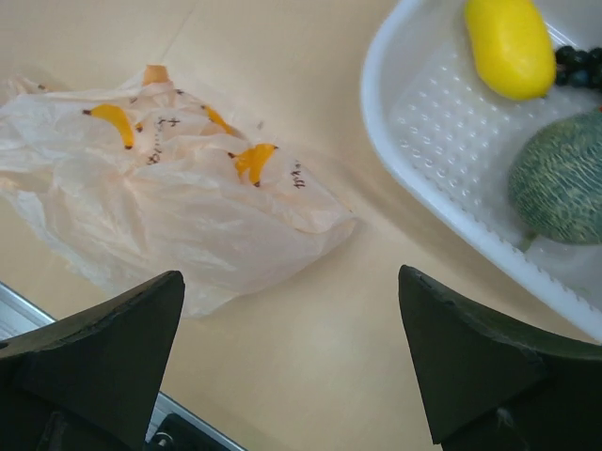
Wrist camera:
Which is at a greater distance from the camera, the spot at pixel (249, 281) or the spot at pixel (484, 342)? Answer in a sentence.
=> I think the spot at pixel (249, 281).
Which is at a greater distance from the camera, the spot at pixel (446, 229) or the spot at pixel (501, 259)? Answer in a sentence.
=> I think the spot at pixel (446, 229).
Which is at a greater distance from the camera, the spot at pixel (206, 116) or the spot at pixel (255, 331)? Answer in a sentence.
=> I think the spot at pixel (255, 331).
Estimate the real-world distance between the spot at pixel (501, 259) and the spot at pixel (249, 281). Measure in millimetres. Tell me briefly.
=> Around 217 millimetres, point to point.
distance camera the spot at pixel (254, 109)
Measure in millimetres. Tell me briefly.
=> Roughly 422 millimetres from the viewpoint.
